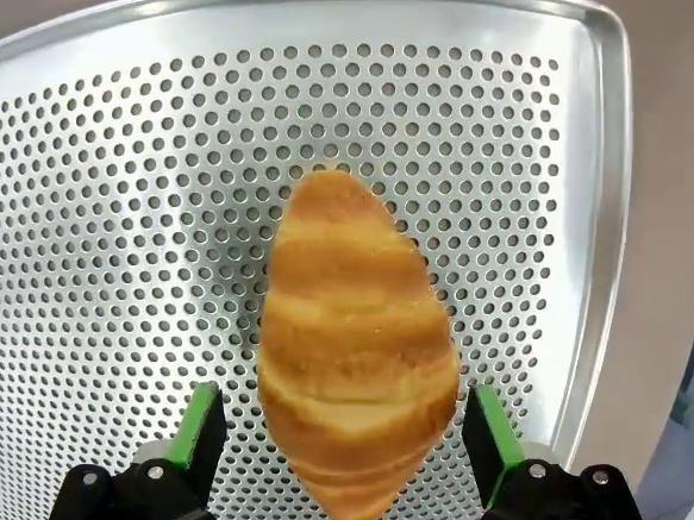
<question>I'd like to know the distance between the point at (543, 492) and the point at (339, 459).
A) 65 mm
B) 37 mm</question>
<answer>A</answer>
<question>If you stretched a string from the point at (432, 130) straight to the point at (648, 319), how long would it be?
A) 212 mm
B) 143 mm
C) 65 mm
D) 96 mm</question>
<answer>B</answer>
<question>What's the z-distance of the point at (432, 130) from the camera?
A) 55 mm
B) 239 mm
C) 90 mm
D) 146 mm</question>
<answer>D</answer>
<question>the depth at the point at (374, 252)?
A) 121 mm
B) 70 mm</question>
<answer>A</answer>
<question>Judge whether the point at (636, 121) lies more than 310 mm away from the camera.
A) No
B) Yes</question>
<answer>A</answer>
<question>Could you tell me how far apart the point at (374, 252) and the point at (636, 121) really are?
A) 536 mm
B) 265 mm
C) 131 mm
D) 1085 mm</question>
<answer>C</answer>
